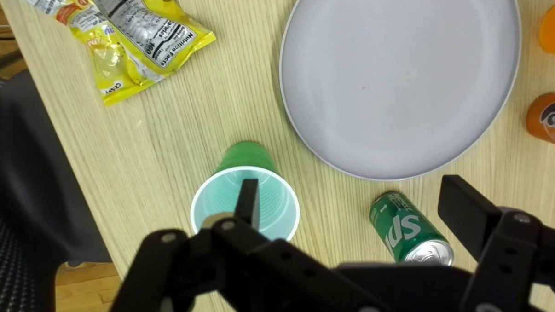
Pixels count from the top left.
Q: What depth would a depth sensor at the camera report for pixel column 497, row 260?
A: ~8.7 cm
Q: What is the depth value of pixel column 378, row 286?
A: ~8.8 cm
Q: Compared to pixel column 147, row 258, how much farther from the lens is pixel column 152, row 87?
A: ~26.2 cm
Q: What margin of depth does pixel column 165, row 144 have over pixel column 242, row 156?
A: ~6.6 cm
Q: What distance is pixel column 433, row 64 from the camera at?
A: ~37.2 cm
Q: how far is it pixel column 165, row 144 to pixel column 242, row 156
A: ~11.5 cm
Q: I'm wondering how far pixel column 433, row 64 is from pixel column 378, row 286.
A: ~34.8 cm
